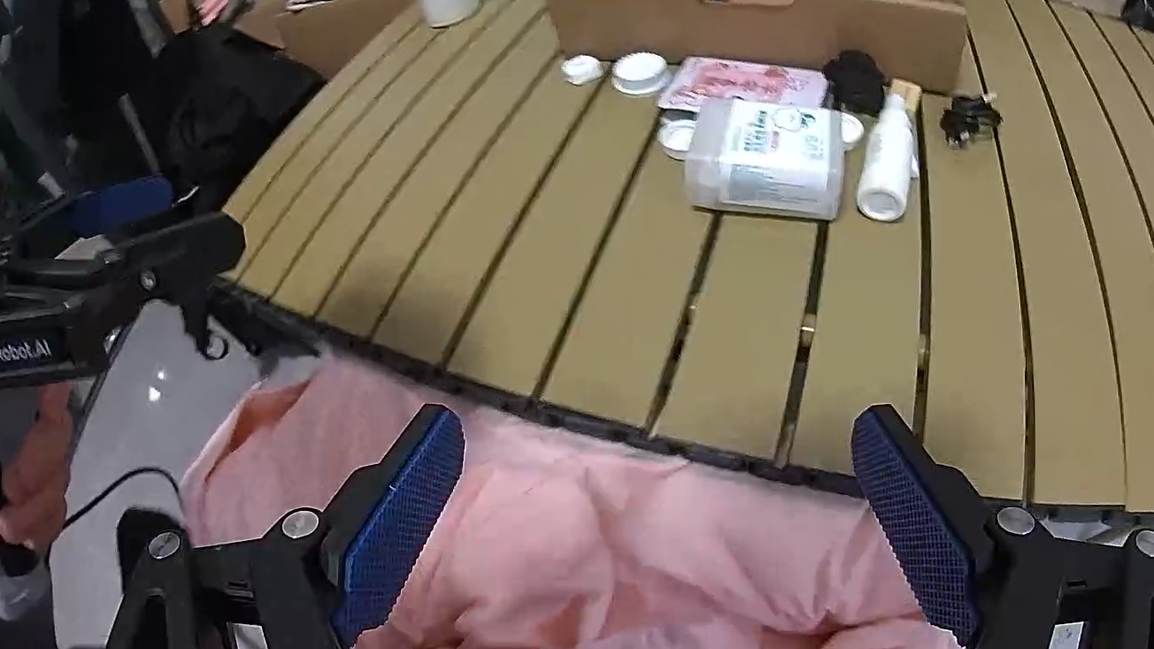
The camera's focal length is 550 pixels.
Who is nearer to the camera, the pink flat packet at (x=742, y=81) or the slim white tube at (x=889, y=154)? the slim white tube
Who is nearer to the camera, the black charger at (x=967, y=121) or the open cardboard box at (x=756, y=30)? the black charger
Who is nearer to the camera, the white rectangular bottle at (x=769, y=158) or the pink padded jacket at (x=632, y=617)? the pink padded jacket
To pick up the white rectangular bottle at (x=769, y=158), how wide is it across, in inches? about 3.2 in
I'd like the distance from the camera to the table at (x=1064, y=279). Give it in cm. about 24.3 cm
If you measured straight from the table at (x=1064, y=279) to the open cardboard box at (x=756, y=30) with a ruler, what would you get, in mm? about 259 mm
